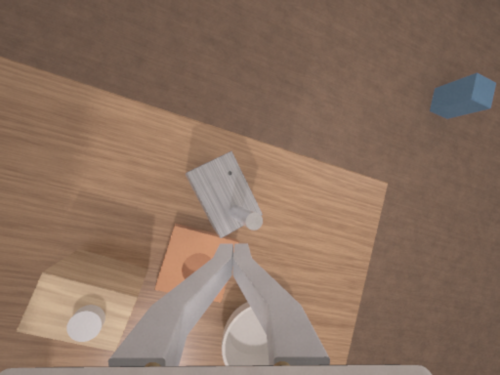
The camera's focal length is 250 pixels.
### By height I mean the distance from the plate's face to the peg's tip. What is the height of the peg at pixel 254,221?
69 mm.

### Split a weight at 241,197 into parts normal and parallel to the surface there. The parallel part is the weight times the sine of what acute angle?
0°.

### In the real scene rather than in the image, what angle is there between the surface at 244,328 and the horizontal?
0°.

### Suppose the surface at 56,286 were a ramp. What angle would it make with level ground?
0°.

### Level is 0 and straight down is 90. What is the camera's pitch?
75°.

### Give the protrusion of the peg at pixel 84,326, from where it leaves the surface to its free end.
11 mm.

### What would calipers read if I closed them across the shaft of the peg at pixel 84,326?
25 mm.

